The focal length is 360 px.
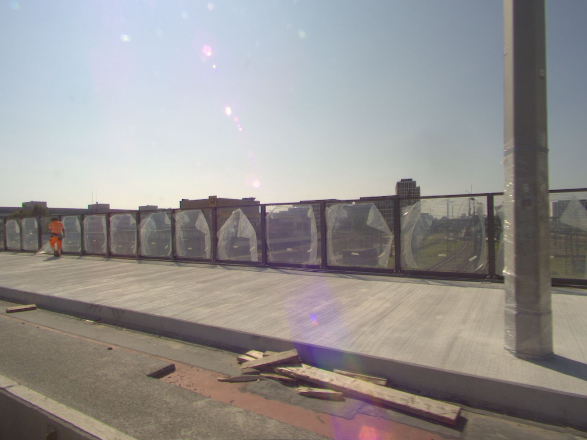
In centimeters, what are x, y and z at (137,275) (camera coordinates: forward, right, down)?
(956, -424, 143)

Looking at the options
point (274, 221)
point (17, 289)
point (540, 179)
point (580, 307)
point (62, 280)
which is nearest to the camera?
point (540, 179)

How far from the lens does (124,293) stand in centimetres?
719

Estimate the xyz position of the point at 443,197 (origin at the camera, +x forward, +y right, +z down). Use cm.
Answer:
(849, 345, -49)

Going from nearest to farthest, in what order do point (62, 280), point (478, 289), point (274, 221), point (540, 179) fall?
point (540, 179) → point (478, 289) → point (62, 280) → point (274, 221)

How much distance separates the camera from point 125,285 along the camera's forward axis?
26.5 ft

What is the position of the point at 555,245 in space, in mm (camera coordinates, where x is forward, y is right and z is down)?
(3839, 2710, 255)

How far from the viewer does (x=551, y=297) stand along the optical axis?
367cm

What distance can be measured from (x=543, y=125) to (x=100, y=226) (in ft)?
58.7

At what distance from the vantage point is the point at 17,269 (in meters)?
11.2

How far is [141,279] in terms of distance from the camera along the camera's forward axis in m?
8.89

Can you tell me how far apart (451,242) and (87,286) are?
8.36m

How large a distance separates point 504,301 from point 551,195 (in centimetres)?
296

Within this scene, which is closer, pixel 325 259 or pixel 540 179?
pixel 540 179

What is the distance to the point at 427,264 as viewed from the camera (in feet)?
28.4

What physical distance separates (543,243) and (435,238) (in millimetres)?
4934

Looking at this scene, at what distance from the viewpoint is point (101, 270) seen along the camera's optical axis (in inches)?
417

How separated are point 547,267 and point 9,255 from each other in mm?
20044

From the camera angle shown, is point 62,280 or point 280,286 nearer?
point 280,286

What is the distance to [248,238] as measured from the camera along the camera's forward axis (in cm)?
1134

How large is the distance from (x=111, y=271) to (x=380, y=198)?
7.96 metres

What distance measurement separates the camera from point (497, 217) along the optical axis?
794 cm

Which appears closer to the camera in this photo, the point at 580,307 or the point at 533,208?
the point at 533,208
